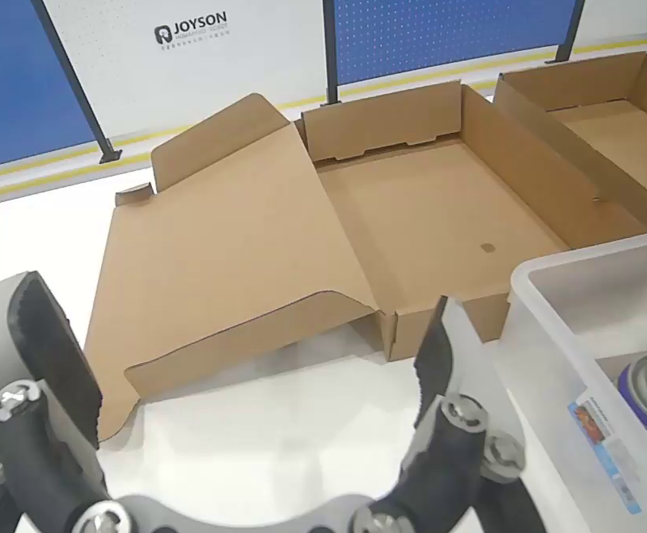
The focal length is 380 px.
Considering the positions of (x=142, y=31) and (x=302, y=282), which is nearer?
(x=302, y=282)

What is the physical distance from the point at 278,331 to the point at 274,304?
5.2 centimetres

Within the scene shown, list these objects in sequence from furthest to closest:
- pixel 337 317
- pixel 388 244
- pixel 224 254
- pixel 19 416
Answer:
pixel 388 244, pixel 224 254, pixel 337 317, pixel 19 416

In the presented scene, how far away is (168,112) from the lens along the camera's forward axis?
2.29 m

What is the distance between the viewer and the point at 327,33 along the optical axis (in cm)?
224.1

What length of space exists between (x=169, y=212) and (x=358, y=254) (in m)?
0.23

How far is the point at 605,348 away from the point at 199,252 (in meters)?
0.35

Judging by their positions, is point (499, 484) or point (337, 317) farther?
point (337, 317)

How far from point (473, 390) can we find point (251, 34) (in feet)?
8.14

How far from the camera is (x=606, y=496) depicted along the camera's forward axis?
21.9 cm

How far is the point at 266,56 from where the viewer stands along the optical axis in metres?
2.24

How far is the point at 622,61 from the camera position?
552 millimetres

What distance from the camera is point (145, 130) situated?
7.660 ft

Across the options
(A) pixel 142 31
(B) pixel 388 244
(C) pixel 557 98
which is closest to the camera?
(B) pixel 388 244

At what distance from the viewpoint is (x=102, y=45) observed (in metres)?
1.93

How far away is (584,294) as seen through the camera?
0.983 ft

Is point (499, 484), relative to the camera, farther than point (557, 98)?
No

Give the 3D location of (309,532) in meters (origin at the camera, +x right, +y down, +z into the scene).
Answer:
(-0.002, 0.043, 0.060)

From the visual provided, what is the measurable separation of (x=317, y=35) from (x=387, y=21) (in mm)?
411

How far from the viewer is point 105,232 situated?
1.497 feet

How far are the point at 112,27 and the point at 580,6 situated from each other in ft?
8.85

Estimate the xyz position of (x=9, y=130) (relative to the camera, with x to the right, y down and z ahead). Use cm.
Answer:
(-198.1, -88.5, 206.3)

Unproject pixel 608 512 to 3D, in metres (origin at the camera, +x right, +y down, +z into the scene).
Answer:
(0.155, 0.133, 0.220)
